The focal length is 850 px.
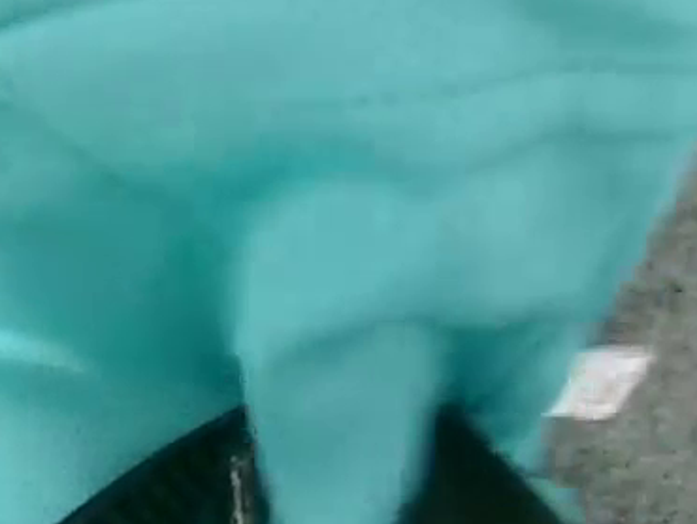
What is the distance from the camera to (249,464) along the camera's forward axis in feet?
0.391

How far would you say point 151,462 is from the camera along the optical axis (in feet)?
0.375

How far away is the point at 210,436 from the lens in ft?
0.400

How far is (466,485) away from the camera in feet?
0.359

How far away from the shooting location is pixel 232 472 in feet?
0.379

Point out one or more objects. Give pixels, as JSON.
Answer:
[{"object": "teal fabric shirt", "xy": [91, 180]}]

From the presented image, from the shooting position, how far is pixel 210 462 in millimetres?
116

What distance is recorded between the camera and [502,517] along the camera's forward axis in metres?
0.103
